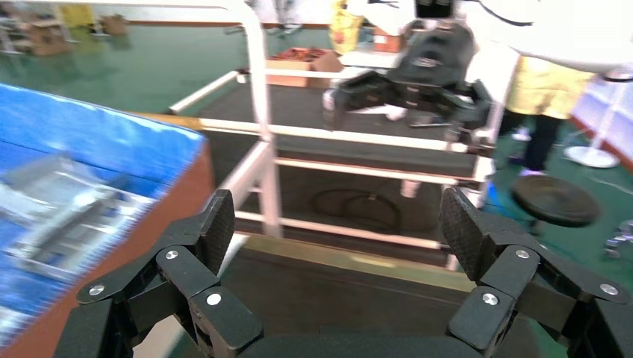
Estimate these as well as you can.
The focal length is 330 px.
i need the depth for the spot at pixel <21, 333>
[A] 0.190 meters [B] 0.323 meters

[A] 0.190 meters

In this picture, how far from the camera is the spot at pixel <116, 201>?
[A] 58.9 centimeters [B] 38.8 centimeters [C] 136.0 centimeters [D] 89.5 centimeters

[B] 38.8 centimeters

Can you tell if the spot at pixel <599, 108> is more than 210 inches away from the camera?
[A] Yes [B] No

[B] No

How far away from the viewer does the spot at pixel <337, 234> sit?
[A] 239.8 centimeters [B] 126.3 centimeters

[B] 126.3 centimeters

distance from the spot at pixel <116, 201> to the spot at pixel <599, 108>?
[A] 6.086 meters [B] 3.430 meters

[B] 3.430 meters

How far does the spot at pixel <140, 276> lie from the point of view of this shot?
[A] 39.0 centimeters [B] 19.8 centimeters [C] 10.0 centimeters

[C] 10.0 centimeters

